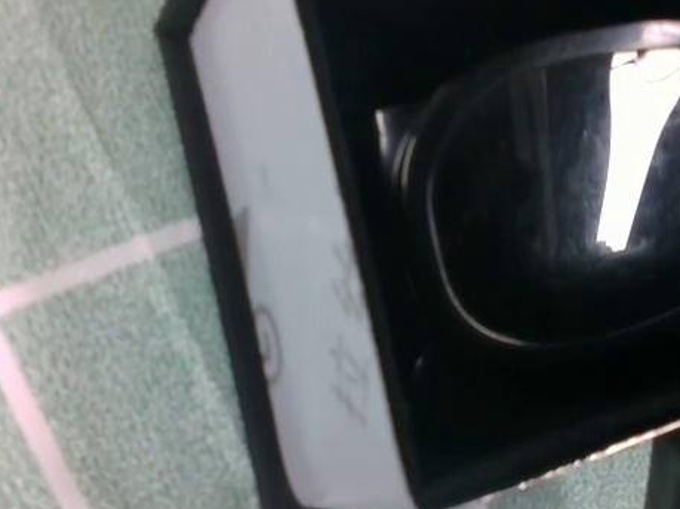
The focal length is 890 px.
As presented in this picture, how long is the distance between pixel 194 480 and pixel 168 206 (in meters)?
0.035

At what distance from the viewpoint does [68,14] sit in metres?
0.117

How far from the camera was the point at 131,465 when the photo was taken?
0.107 metres

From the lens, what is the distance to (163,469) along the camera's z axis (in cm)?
10.8

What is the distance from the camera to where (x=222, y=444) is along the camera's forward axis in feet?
0.366

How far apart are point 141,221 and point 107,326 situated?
0.046ft

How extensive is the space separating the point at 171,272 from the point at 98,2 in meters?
0.036

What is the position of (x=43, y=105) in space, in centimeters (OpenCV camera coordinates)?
(-3.6, -1.8, 11.3)

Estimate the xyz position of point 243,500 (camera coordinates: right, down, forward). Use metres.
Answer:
(-0.012, 0.031, 0.111)

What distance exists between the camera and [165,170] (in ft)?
0.383

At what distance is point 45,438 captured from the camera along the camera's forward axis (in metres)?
0.104

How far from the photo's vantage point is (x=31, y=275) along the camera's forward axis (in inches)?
4.26

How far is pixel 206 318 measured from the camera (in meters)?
0.115

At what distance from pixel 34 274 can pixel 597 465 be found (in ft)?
0.269

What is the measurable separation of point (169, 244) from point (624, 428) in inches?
2.37

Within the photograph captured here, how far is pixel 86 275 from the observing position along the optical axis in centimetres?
11.0

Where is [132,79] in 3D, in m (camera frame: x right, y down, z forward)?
(-0.027, -0.023, 0.119)
